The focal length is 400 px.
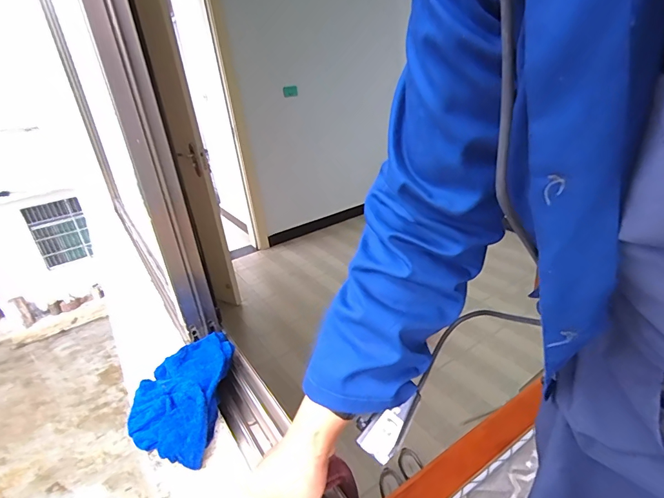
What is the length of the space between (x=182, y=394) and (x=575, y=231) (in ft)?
1.620

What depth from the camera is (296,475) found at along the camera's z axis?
0.349 meters

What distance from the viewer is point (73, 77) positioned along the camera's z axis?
1177 mm

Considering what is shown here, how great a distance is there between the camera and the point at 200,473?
0.483m

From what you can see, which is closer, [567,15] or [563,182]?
[567,15]

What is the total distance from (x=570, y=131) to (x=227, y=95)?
109.36 inches

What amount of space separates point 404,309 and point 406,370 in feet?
0.181

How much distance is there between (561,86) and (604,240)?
0.260 feet

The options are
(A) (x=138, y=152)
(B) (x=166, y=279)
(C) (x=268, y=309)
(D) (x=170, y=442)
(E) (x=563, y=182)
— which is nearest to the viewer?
(E) (x=563, y=182)

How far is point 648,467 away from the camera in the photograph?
1.147 feet

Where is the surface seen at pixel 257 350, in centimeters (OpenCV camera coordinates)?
(-39.5, 54.1, 213.8)

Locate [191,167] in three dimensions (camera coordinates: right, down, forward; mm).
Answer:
(-774, -451, 2222)

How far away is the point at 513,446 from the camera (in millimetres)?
1028

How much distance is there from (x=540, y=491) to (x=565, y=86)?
49.2cm

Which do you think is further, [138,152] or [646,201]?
[138,152]

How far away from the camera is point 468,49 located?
0.716 ft

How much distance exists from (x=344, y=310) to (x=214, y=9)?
8.637 ft

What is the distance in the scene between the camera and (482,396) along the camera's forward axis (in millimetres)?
1620

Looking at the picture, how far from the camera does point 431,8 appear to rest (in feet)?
0.723

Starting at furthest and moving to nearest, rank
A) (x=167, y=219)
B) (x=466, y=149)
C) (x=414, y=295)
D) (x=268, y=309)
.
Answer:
(x=268, y=309), (x=167, y=219), (x=414, y=295), (x=466, y=149)

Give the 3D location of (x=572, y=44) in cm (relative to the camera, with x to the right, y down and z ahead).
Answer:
(9.4, -8.0, 15.7)

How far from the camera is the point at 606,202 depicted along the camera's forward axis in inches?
7.25

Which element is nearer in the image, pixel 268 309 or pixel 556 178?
pixel 556 178
